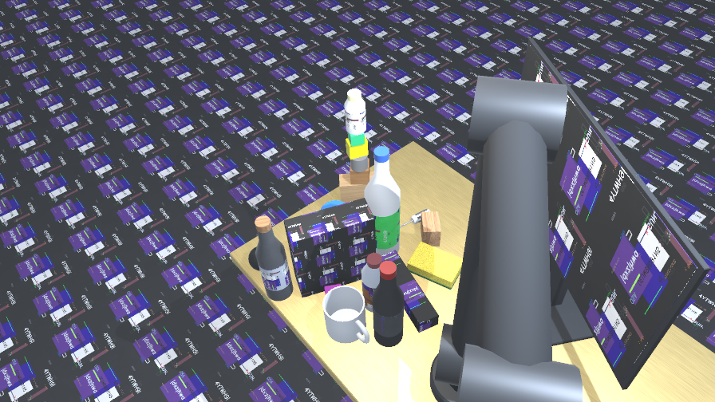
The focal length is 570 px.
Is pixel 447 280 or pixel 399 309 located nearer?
pixel 399 309

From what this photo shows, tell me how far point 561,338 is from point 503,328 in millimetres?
626

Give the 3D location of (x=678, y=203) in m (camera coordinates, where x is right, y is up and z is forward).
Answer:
(1.279, -0.011, 2.257)

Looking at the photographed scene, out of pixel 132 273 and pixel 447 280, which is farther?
pixel 132 273

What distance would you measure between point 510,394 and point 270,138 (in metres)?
2.224

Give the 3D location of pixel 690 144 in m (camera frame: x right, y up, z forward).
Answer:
(1.462, 0.247, 2.487)

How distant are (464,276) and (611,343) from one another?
11.14 inches

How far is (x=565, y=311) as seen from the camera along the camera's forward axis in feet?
3.862

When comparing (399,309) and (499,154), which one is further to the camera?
(399,309)

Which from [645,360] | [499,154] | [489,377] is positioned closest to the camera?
[489,377]

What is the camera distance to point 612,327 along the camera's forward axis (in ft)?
3.045

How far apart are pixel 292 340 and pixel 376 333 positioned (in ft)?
2.770

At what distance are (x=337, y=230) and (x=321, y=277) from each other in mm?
147

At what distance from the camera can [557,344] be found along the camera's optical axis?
113.2 cm

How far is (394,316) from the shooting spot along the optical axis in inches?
42.02

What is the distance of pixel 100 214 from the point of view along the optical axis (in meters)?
2.355

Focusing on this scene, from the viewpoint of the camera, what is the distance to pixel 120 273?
84.18 inches

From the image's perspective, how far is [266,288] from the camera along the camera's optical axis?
1.219 m

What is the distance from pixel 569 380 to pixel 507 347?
0.064m

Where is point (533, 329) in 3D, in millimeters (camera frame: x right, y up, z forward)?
(180, -132, 580)

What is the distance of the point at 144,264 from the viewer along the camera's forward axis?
85.22 inches

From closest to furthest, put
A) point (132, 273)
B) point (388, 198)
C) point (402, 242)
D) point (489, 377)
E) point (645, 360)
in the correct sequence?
point (489, 377)
point (645, 360)
point (388, 198)
point (402, 242)
point (132, 273)

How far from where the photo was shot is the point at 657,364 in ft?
3.607
